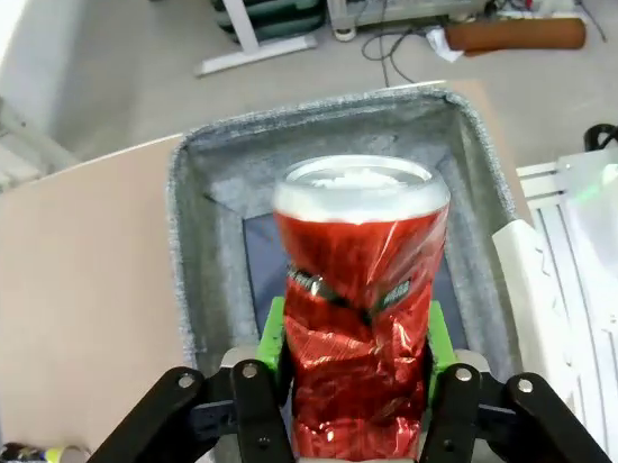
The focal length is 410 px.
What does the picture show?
A gripper with black arms and green pads holds a crumpled red can over a grey fabric bin.
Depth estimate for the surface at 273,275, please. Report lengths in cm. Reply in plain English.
The surface at 273,275 is at a depth of 33.8 cm.
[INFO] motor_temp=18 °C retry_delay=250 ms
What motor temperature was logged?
The logged motor temperature is 18 °C.
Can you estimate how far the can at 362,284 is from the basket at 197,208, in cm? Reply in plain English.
Taking depth into account, the basket at 197,208 and the can at 362,284 are 22.5 cm apart.
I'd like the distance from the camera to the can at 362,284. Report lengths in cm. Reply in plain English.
The photo places the can at 362,284 at a depth of 10.2 cm.
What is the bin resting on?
A tan tabletop
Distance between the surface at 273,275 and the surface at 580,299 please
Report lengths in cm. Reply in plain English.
The real-world distance between the surface at 273,275 and the surface at 580,299 is approximately 37.7 cm.
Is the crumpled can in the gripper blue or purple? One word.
Red
